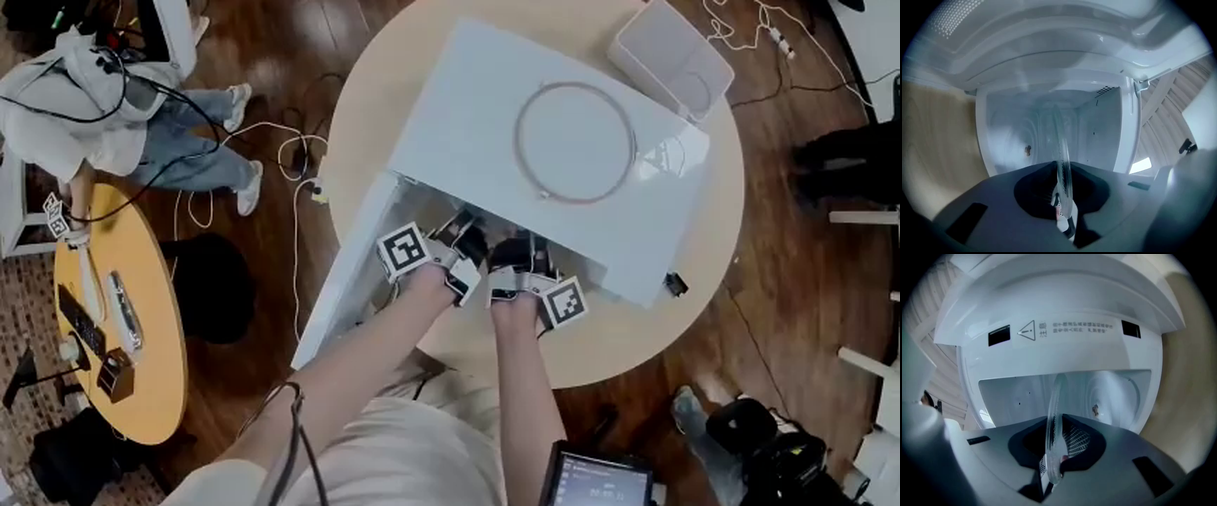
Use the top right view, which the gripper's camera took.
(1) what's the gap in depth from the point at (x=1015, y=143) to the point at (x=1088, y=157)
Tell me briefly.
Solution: By about 69 mm.
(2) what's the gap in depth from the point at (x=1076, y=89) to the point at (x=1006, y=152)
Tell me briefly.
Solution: By about 35 mm.
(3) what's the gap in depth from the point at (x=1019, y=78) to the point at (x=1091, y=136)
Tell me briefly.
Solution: By about 147 mm.
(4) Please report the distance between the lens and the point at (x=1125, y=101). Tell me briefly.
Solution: I'd estimate 72 mm.
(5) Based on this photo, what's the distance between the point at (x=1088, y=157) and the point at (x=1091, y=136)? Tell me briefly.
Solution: That's roughly 82 mm.
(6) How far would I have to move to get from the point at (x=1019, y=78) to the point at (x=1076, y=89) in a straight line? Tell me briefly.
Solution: Best guess: 70 mm.
